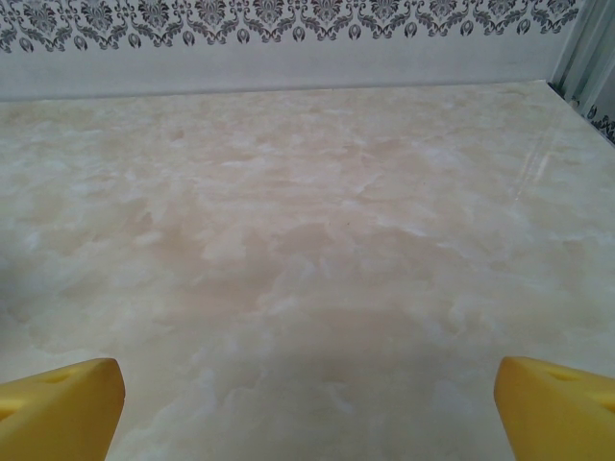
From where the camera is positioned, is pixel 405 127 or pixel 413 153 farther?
pixel 405 127

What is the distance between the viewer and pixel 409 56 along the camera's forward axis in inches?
16.52

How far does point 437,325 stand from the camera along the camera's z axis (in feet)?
0.65

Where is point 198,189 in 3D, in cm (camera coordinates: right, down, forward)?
(-8.3, -3.4, 28.6)

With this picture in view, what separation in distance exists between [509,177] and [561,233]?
62 mm

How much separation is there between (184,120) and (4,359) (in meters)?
0.25

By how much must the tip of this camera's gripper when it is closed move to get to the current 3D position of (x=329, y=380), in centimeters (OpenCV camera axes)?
(1.0, 3.4, 8.6)

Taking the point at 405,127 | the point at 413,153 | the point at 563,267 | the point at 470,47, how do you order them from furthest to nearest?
the point at 470,47 → the point at 405,127 → the point at 413,153 → the point at 563,267

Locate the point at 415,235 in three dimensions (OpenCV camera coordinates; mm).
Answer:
(70, 1, 245)

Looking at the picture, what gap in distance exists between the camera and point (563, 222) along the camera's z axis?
9.82 inches

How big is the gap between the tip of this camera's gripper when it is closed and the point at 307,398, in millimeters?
91

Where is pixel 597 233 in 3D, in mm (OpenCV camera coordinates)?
(186, 0, 241)

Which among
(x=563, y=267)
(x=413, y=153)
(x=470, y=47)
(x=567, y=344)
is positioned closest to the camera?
(x=567, y=344)

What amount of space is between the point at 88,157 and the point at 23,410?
0.31m

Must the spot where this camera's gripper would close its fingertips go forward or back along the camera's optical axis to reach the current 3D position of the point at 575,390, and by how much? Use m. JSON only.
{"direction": "back", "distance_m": 0.021}

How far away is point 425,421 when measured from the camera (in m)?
0.17

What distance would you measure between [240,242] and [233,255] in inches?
0.47

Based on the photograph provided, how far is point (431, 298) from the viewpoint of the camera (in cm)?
21.1

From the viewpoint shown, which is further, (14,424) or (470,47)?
(470,47)

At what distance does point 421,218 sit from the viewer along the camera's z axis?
0.26 m

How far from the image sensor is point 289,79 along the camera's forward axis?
43.3 cm

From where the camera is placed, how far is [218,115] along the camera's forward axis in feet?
1.20

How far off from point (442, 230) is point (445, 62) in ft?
0.88

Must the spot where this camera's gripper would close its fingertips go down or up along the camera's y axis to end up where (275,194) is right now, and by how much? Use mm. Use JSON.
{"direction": "up", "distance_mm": 65}

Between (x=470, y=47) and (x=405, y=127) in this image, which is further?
(x=470, y=47)

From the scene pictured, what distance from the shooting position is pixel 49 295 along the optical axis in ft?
0.72

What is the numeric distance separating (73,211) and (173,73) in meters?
0.23
